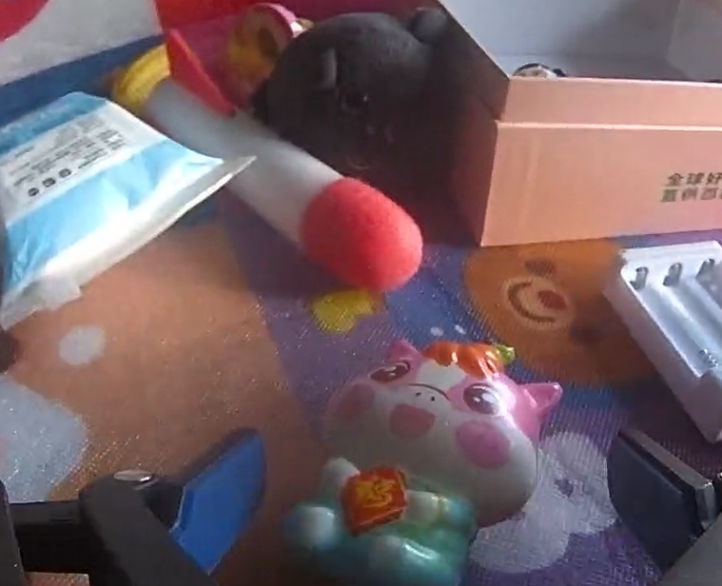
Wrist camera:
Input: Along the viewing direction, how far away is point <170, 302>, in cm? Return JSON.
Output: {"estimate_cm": 23.3}
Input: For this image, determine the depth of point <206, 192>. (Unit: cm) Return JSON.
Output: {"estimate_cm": 24.3}
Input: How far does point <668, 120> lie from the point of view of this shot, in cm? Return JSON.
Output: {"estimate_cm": 23.6}
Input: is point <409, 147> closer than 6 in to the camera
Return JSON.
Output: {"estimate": false}
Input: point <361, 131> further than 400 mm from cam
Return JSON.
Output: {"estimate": false}
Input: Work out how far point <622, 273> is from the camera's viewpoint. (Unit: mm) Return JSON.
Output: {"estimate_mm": 219}
